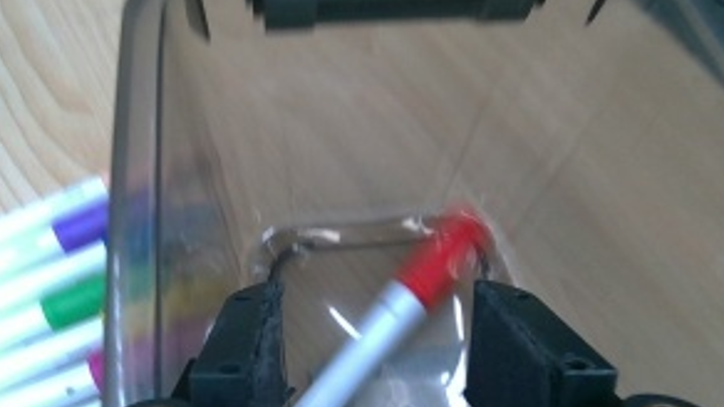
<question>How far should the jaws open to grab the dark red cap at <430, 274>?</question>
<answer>21 mm</answer>
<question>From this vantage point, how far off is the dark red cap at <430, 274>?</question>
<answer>248 mm</answer>
